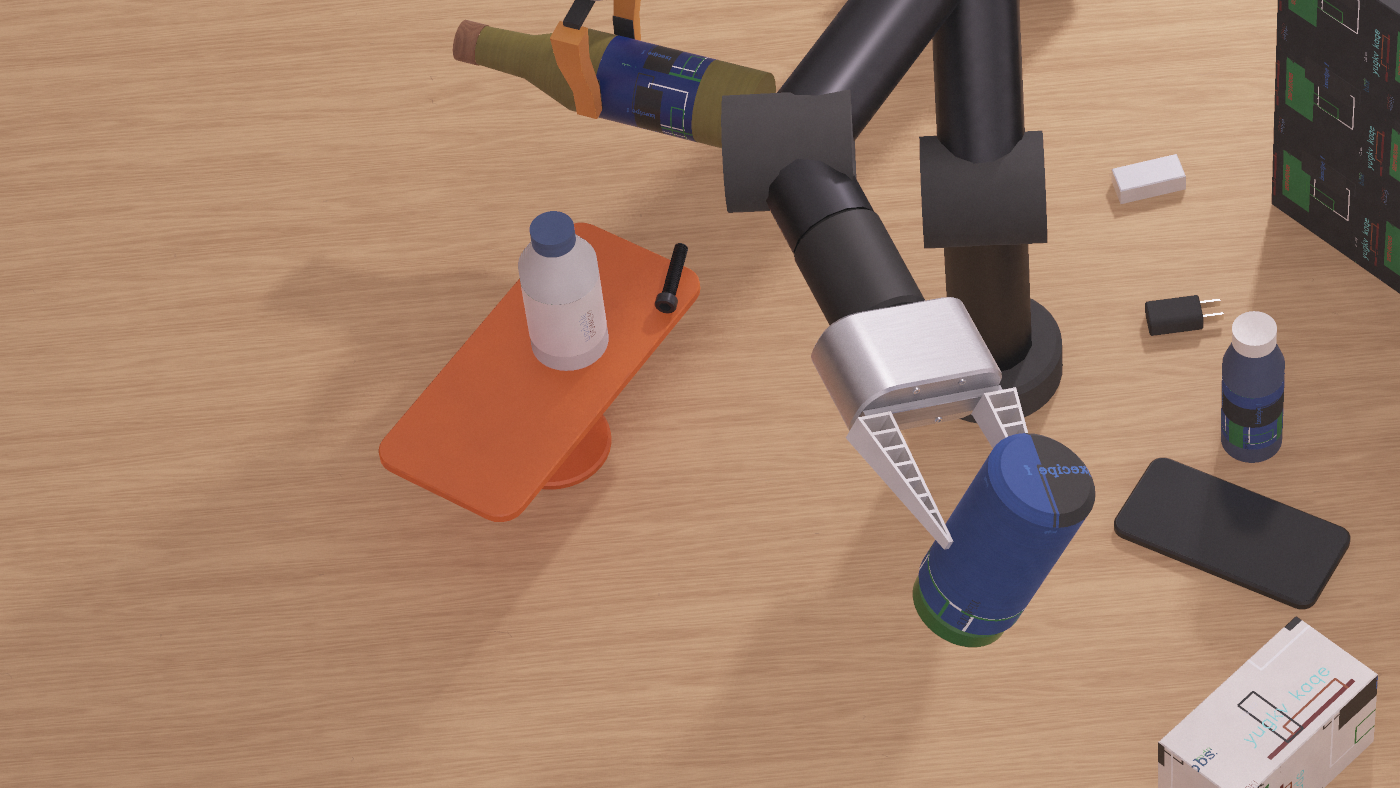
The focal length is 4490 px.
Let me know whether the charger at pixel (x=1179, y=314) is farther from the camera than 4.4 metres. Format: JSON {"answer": false}
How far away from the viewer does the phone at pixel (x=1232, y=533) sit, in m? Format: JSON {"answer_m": 3.05}
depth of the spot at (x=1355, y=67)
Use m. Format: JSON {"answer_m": 3.05}
